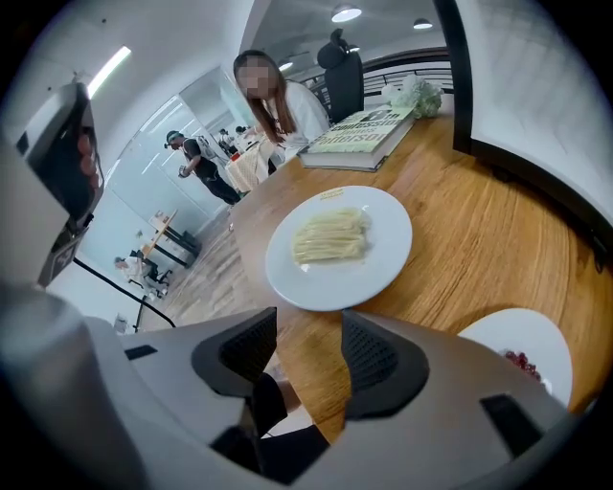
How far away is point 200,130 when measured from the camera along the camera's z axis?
6.232 feet

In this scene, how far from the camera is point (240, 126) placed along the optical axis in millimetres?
2662

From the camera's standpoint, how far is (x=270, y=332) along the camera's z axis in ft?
0.280

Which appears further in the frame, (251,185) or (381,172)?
(251,185)

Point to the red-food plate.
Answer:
(509,336)

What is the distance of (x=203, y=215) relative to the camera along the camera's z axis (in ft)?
8.142

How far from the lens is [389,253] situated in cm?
10.8

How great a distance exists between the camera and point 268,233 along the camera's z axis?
0.223m

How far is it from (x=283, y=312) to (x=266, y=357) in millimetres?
56

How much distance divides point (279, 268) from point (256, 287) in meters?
0.051

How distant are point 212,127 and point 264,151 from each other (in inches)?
112.32

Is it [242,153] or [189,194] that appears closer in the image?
[242,153]

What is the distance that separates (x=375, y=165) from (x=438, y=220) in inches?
4.86

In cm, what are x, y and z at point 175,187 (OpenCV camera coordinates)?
(-233.8, -94.5, 196.5)

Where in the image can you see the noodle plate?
[383, 258]

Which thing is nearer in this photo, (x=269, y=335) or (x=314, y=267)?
(x=269, y=335)

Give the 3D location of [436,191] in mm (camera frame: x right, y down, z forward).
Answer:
(149, -56, 131)

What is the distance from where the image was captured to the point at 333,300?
102 mm

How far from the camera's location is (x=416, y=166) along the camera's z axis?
165 millimetres
